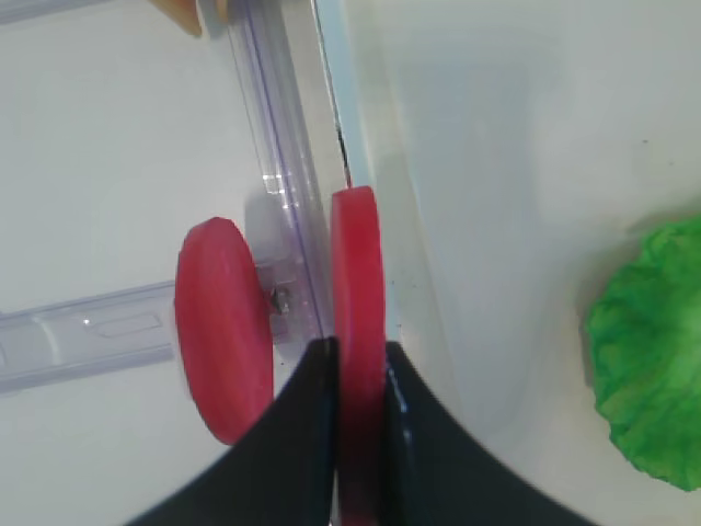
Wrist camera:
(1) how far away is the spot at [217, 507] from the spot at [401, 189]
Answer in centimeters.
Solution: Around 17.8 centimeters
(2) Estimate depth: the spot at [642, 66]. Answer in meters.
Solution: Around 0.214 meters
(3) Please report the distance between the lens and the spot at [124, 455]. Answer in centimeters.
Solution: Around 25.1 centimeters
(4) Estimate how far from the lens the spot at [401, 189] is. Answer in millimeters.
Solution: Around 227 millimeters
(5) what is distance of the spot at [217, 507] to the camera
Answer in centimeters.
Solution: Around 6.0 centimeters
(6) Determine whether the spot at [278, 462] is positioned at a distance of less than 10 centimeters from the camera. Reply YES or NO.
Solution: YES
